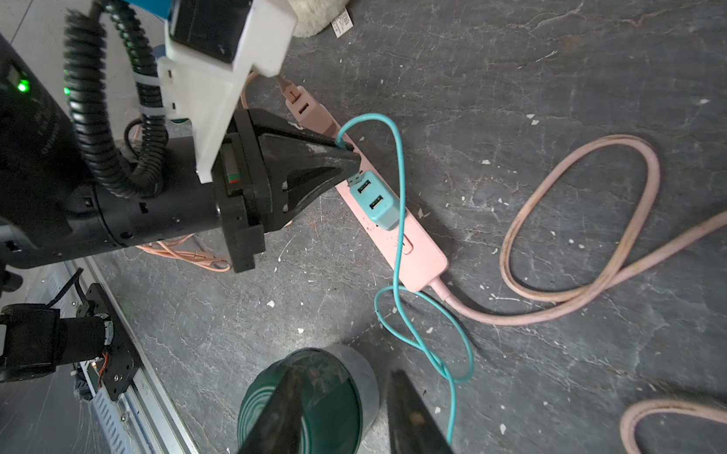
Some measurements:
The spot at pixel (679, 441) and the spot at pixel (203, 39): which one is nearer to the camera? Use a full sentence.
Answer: Of the spot at pixel (679, 441) and the spot at pixel (203, 39), the lower depth value goes to the spot at pixel (203, 39).
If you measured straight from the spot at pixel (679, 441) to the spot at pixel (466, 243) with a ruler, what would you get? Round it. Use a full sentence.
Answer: Between the spot at pixel (679, 441) and the spot at pixel (466, 243), the distance is 18 cm.
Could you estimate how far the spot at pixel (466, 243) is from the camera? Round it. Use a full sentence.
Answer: The range from the camera to the spot at pixel (466, 243) is 28 cm.
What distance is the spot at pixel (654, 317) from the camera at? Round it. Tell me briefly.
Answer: The spot at pixel (654, 317) sits 23 cm from the camera.
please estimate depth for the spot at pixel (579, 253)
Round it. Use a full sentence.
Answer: The photo places the spot at pixel (579, 253) at a depth of 25 cm.
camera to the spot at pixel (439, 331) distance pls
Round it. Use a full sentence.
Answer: From the viewpoint of this photo, the spot at pixel (439, 331) is 28 cm away.
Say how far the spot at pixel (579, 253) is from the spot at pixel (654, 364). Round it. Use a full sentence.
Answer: From the spot at pixel (579, 253) to the spot at pixel (654, 364) it is 8 cm.
